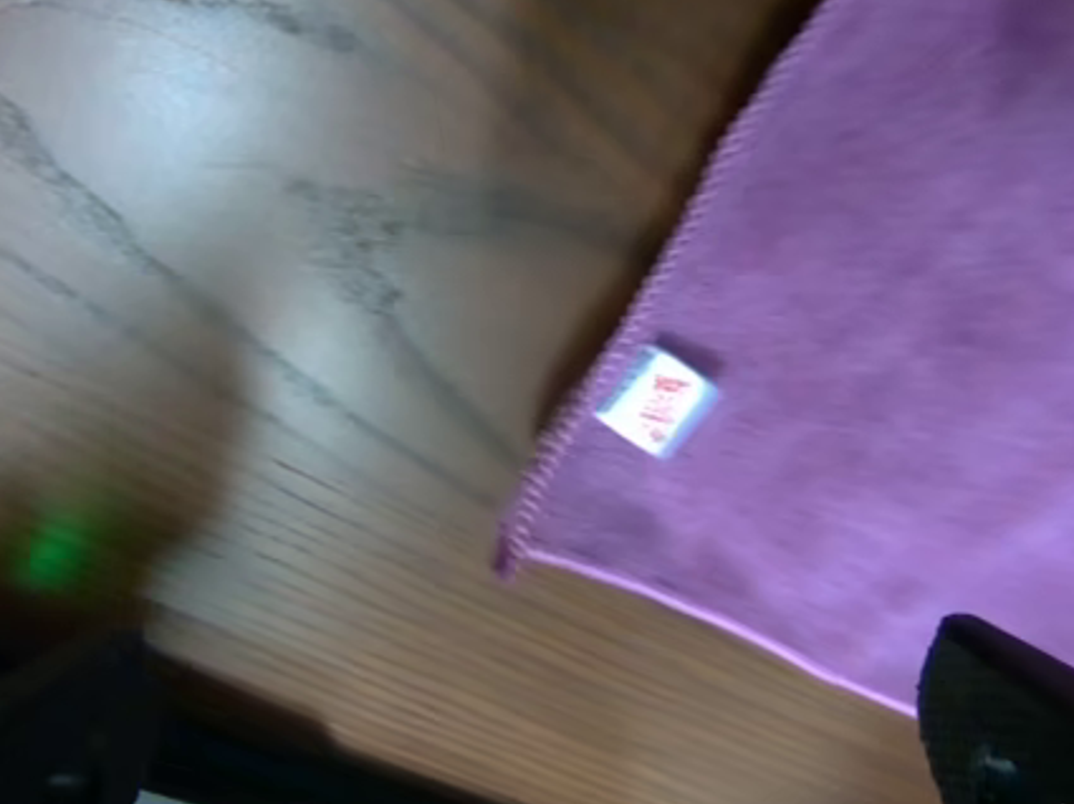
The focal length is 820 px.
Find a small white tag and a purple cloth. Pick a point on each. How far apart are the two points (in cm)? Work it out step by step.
Small white tag: pixel (653, 413), depth ≈ 18.1 cm
Purple cloth: pixel (984, 286), depth ≈ 17.6 cm
Gap across the image ≈ 7.6 cm
Depth gap = 18.1 − 17.6 = 0.5 cm
Straight-line distance = √(gap across the image² + depth gap²) = √(7.6² + 0.5²) = 7.6 cm
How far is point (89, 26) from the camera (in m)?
0.15
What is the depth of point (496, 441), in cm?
19.8
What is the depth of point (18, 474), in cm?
20.2
